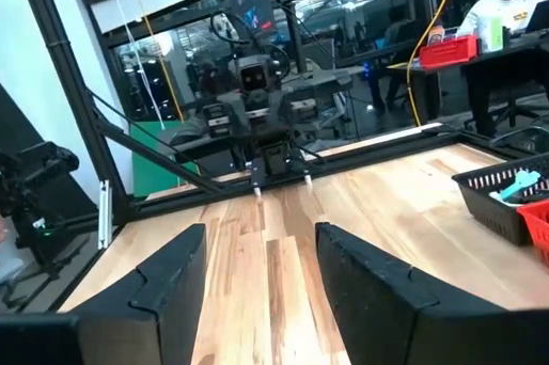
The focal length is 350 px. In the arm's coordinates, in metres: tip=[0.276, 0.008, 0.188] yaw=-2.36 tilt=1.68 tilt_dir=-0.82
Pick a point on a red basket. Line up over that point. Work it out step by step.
Red basket: pixel (546, 213)
Going straight down, the gripper lands: below the image
Offset right in the image ≈ 0.261 m
Offset up in the image ≈ 0.212 m
Image right, in the arm's axes = (cos(yaw), sin(yaw)) = (cos(-2.36), sin(-2.36)) = (-0.710, -0.704)
Image up, in the arm's axes = (-sin(yaw), cos(yaw)) = (0.704, -0.710)
Move = offset right × image right + offset up × image up = 0.261 × (-0.710, -0.704) + 0.212 × (0.704, -0.710) = (-0.036, -0.334) m
New position = tip + move = (0.276, 0.008) + (-0.036, -0.334) = (0.240, -0.326) m
Distance to move = √((-0.036)² + (-0.334)²) = 0.336 m
Already lined up (within 0.02 m)? 0.336 ≥ 0.02, so no
